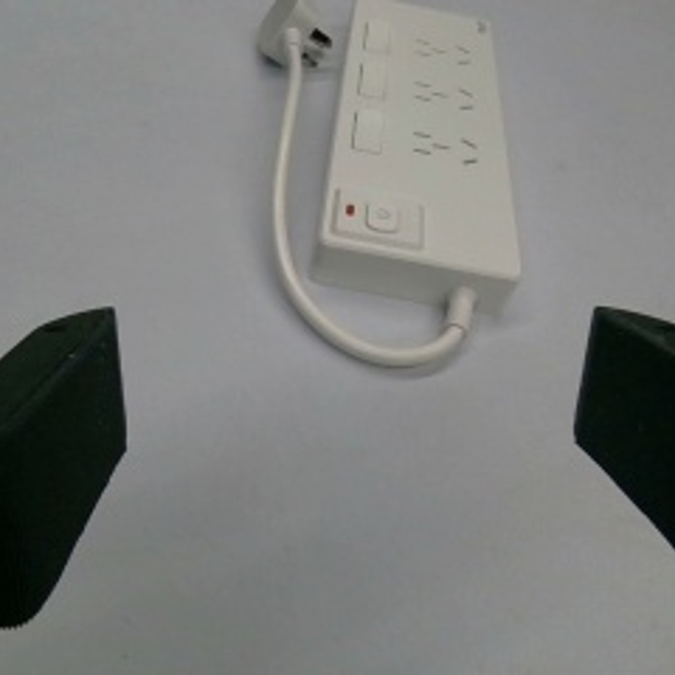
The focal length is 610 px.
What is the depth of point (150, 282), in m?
0.25
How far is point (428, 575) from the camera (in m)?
0.20
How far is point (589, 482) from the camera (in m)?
0.23
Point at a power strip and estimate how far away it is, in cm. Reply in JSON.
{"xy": [417, 240], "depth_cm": 25.2}
